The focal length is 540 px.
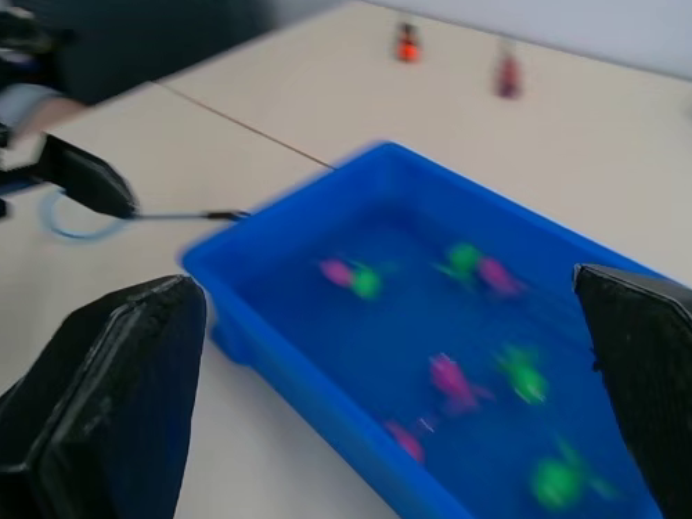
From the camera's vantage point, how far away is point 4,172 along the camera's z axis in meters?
0.274

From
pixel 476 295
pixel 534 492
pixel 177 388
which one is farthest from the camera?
pixel 476 295

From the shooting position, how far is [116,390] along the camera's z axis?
2.53 inches

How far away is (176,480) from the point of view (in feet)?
0.267

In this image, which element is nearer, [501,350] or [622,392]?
[622,392]

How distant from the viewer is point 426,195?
40.8 centimetres

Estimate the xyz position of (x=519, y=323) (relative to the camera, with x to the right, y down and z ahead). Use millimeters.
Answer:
(112, 41, 345)

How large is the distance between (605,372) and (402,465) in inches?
6.44

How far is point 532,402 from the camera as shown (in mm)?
299

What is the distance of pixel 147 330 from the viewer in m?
0.075

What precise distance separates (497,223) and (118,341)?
32.4 cm

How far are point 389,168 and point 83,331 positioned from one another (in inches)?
14.67

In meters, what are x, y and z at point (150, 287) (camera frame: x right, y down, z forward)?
(-0.030, 0.004, 0.084)

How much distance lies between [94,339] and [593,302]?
0.077 meters

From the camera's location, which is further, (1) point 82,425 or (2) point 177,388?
(2) point 177,388

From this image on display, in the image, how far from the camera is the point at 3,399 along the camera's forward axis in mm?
63

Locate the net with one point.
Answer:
(75, 216)

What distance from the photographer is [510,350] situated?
12.94 inches
